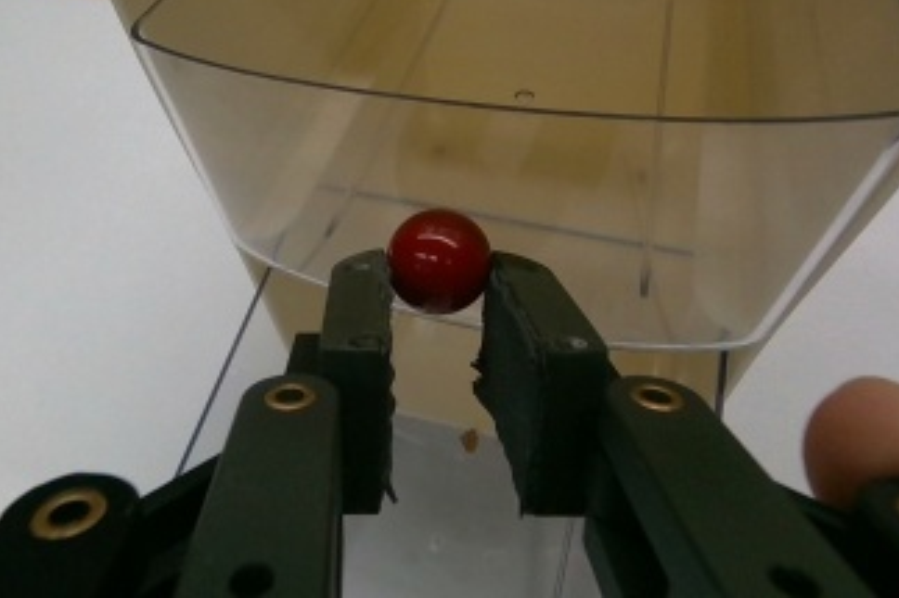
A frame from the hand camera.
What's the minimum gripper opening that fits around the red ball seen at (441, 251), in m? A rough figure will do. 0.02 m
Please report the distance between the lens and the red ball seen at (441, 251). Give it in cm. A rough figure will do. 10 cm
